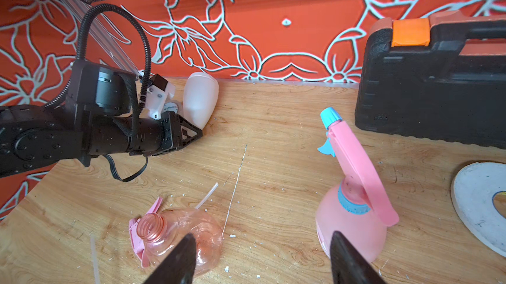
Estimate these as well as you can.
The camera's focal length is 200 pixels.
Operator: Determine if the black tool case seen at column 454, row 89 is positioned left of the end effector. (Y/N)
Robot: N
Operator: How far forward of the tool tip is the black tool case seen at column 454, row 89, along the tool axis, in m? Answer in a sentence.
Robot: To be level with the black tool case seen at column 454, row 89, the gripper must still advance 0.173 m.
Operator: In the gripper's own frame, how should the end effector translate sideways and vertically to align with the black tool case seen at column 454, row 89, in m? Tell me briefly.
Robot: Move 0.228 m right and 0.023 m up.
